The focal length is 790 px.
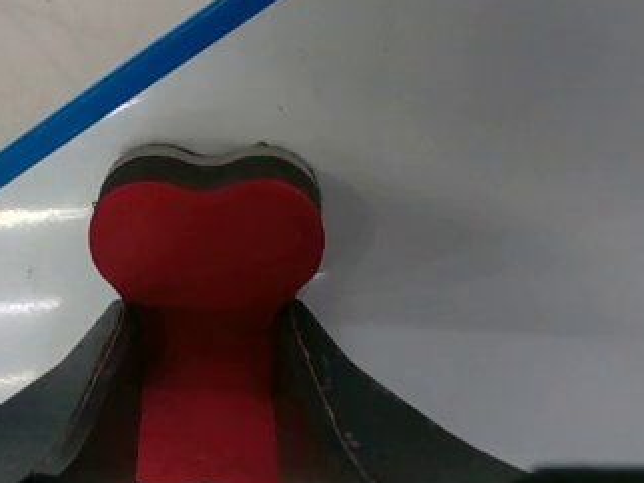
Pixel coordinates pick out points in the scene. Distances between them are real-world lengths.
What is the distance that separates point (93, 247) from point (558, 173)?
83mm

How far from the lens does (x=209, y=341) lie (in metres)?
0.14

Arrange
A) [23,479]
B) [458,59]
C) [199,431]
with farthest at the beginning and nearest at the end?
1. [199,431]
2. [458,59]
3. [23,479]

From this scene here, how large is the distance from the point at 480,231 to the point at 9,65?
25.0 centimetres

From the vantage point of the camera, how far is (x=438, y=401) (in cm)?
16.8

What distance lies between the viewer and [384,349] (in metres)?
0.16

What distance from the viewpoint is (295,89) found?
0.14 metres

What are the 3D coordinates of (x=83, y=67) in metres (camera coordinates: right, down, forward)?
(-0.098, -0.072, 0.311)

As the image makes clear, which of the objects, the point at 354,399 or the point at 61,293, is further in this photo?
the point at 61,293

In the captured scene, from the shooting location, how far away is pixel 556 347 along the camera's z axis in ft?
0.53

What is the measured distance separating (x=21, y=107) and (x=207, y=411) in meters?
0.22

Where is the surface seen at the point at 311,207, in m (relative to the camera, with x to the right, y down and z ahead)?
(-0.002, -0.006, 0.133)

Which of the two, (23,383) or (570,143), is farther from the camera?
(23,383)

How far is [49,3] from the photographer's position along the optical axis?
31.8cm

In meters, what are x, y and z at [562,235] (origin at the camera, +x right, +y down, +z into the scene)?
(0.043, -0.001, 0.150)

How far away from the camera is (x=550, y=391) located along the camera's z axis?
0.17m

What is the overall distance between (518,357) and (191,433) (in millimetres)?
67

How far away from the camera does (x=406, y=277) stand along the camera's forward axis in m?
0.15

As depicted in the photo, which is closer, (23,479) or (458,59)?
(23,479)

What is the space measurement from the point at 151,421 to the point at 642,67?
108 mm

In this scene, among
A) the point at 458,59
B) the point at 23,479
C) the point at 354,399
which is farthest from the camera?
the point at 458,59

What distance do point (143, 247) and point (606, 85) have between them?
82 millimetres

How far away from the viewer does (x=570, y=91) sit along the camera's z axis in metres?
0.14
